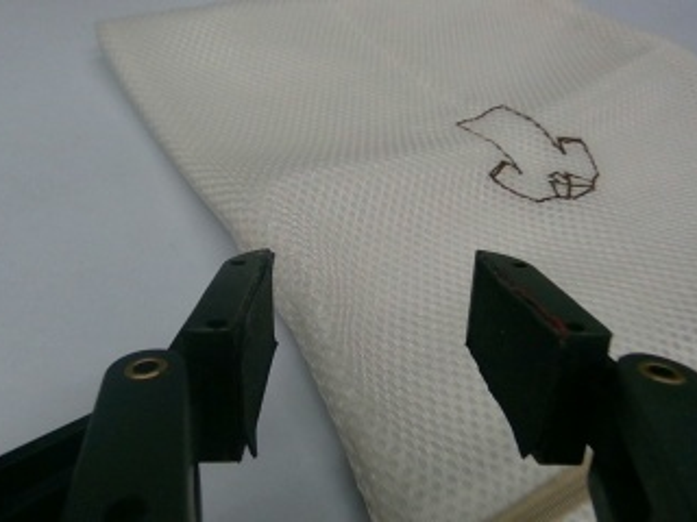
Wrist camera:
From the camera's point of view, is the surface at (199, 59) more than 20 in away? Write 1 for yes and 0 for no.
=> 0
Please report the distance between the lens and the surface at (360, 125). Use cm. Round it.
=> 24 cm
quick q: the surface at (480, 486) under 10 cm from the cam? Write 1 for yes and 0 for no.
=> 0
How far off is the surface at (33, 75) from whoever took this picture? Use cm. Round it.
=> 24 cm
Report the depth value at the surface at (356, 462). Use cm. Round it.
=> 14 cm
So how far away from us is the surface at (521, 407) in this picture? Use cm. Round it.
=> 8 cm
